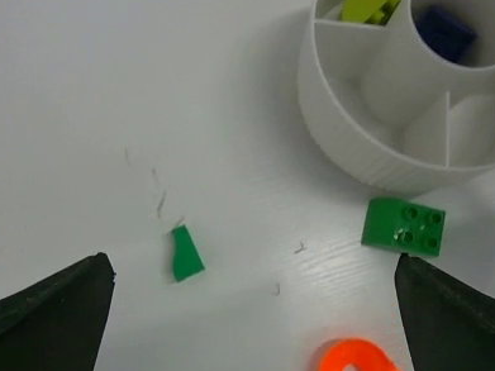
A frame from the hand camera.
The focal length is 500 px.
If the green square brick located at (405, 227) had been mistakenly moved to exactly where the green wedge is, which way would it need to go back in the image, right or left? right
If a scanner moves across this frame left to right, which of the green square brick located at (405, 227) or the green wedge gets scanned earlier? the green wedge
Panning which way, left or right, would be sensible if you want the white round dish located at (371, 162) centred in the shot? right
